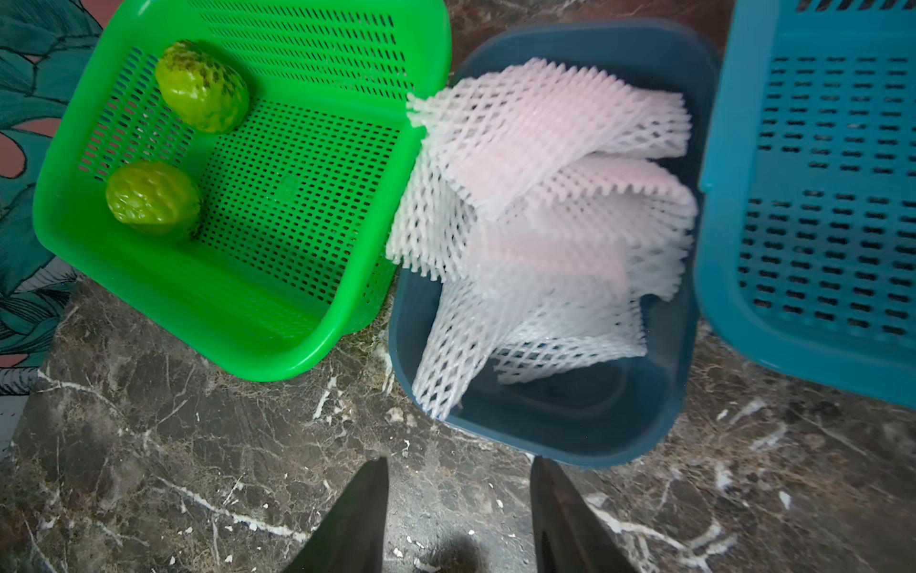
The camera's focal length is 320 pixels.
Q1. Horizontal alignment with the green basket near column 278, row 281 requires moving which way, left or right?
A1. Left

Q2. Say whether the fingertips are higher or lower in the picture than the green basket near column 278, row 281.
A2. Lower

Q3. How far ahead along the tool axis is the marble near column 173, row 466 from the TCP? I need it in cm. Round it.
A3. ~15 cm

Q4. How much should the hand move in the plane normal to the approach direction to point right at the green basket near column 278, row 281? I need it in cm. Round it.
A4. Left 18 cm; down 4 cm

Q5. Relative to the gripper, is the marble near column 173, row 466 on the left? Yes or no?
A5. Yes

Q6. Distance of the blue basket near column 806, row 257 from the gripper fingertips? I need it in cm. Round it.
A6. ~25 cm

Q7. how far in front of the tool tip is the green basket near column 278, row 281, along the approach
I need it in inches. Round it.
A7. ~9 in

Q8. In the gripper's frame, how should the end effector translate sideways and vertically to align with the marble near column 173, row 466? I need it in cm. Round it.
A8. Left 28 cm; down 20 cm

